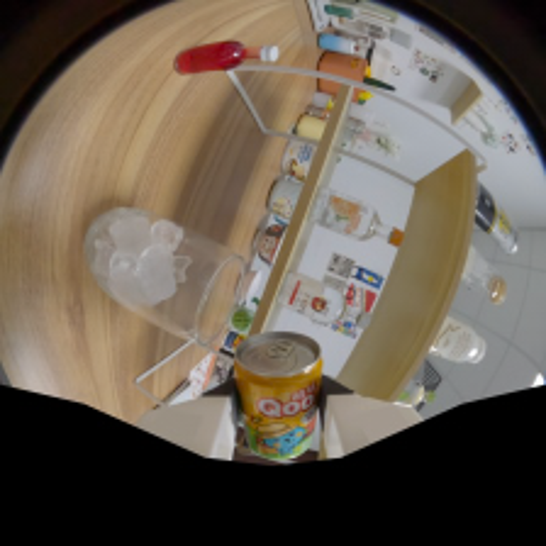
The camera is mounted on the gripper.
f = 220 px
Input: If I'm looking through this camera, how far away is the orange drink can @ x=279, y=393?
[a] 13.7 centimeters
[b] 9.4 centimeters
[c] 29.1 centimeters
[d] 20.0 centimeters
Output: b
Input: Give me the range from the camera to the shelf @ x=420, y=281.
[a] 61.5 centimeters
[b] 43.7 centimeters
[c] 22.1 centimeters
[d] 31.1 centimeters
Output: c
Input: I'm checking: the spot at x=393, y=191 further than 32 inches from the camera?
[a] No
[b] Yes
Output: b
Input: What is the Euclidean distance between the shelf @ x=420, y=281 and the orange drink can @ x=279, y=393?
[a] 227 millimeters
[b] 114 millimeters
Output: a
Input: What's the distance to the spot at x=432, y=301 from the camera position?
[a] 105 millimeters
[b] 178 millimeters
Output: b
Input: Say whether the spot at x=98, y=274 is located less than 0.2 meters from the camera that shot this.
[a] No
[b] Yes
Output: b
